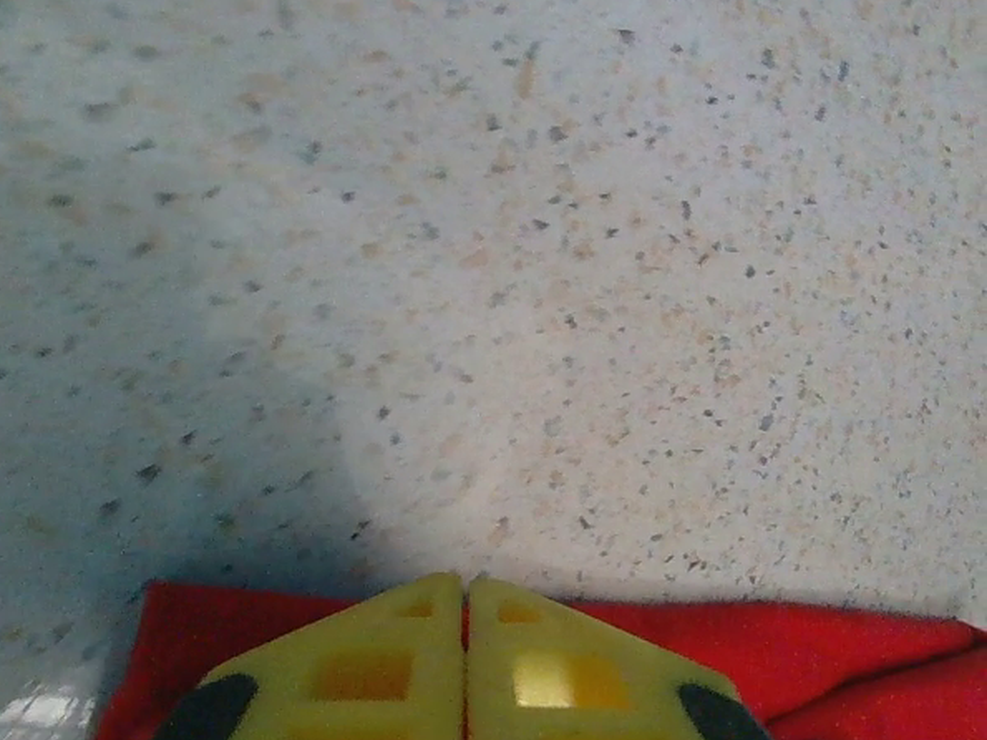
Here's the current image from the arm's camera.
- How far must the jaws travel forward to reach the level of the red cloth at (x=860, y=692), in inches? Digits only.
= 2.4
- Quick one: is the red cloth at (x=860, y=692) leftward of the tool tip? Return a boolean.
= False
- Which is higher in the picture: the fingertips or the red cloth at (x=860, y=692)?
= The fingertips
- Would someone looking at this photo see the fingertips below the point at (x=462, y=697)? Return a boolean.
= False
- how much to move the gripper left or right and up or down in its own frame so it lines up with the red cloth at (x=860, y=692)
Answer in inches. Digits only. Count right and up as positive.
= [4.6, -3.8]
